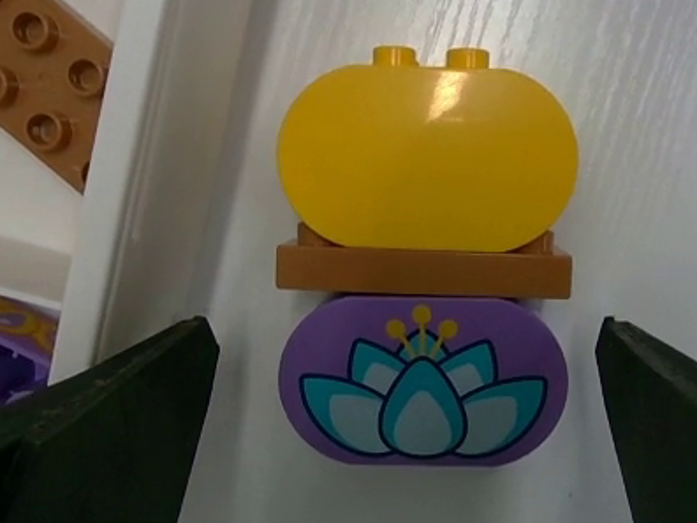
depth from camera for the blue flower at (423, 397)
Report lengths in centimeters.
14.9 centimeters
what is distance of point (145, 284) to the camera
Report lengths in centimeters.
14.4 centimeters
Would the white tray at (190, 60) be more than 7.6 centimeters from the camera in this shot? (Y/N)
Y
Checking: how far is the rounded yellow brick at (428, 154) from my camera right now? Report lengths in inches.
5.6 inches
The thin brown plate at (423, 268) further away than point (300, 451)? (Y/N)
N
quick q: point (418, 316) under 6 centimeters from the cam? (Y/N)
N
